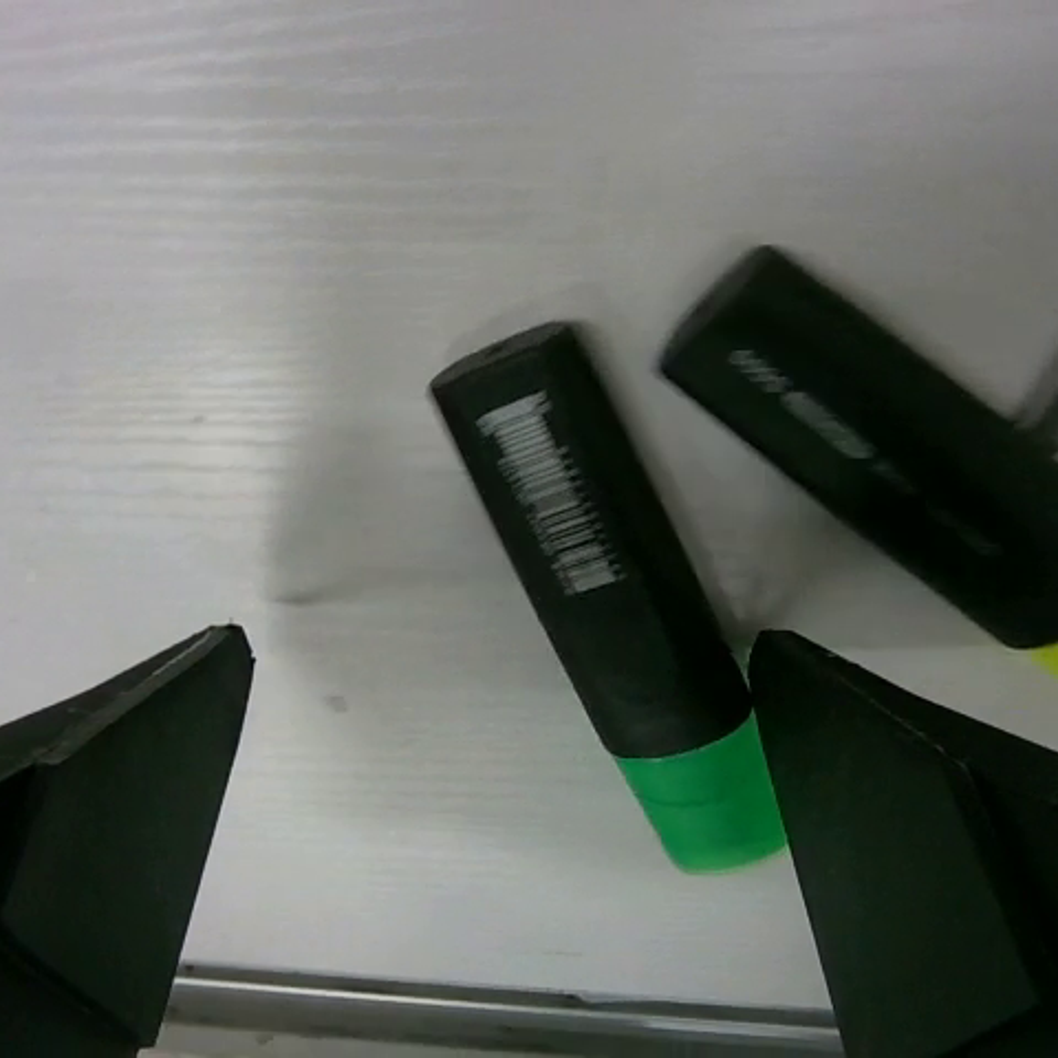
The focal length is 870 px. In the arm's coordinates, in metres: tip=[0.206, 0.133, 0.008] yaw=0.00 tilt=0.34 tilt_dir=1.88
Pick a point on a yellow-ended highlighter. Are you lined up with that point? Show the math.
Yellow-ended highlighter: at (922, 497)
Spot straight below the gripper: (500, 620)
Offset right in the picture: about 0.060 m
Offset up in the picture: about 0.037 m
Picture right, in the arm's axes = (cos(yaw), sin(yaw)) = (cos(0.00), sin(0.00)) = (1.000, 0.000)
Picture up, in the arm's axes = (-sin(yaw), cos(yaw)) = (0.000, 1.000)
Move = offset right * picture right + offset up * picture up = 0.060 * (1.000, 0.000) + 0.037 * (0.000, 1.000) = (0.060, 0.037) m
Goal = tip + move = (0.206, 0.133) + (0.060, 0.037) = (0.266, 0.170) m
Distance to move = sqrt(0.060^2 + 0.037^2) = 0.070 m
Lined up (within 0.02 m)? 0.070 >= 0.02, so no
